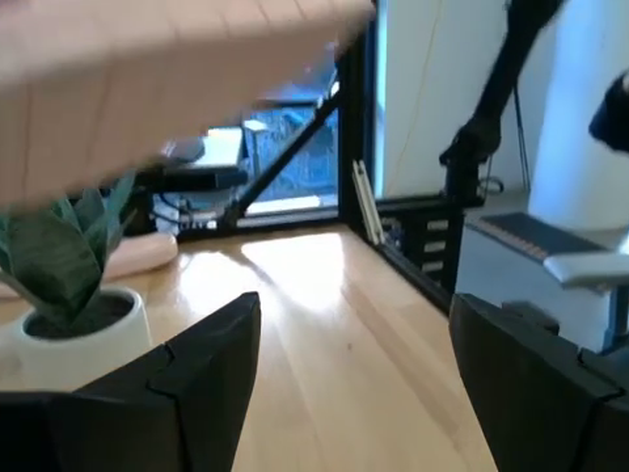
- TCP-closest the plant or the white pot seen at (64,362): The plant.
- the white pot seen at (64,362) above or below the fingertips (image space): Below.
